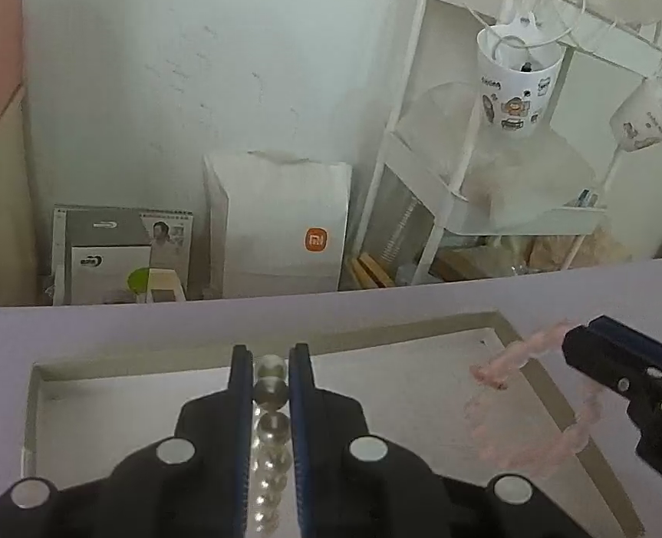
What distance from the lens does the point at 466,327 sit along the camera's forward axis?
318mm

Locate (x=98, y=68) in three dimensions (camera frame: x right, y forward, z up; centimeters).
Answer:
(-33.5, 58.5, 29.4)

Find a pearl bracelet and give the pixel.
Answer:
(271, 435)

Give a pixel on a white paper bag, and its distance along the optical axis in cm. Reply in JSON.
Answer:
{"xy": [281, 235], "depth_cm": 78.1}

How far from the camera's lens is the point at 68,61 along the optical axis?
0.559 metres

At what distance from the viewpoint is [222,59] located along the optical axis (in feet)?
2.141

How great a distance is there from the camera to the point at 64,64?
21.98 inches

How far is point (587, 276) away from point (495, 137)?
0.220 meters

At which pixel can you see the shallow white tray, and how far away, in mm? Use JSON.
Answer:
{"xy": [135, 358], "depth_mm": 227}

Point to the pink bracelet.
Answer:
(526, 412)

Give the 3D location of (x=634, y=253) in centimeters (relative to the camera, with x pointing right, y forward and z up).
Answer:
(125.9, 165.1, 4.5)

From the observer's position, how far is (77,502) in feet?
0.195

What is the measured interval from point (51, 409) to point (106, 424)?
0.030 m

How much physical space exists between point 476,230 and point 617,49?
34.2 cm

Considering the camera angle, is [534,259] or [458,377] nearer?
[458,377]

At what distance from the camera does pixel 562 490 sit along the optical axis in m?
0.239

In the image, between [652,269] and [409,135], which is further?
[409,135]

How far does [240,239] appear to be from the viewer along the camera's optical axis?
761 mm

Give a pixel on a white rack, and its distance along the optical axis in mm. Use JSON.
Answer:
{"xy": [467, 216], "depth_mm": 612}

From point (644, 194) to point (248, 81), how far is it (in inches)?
56.69

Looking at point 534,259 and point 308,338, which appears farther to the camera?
point 534,259

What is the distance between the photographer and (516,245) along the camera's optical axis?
108.4 cm
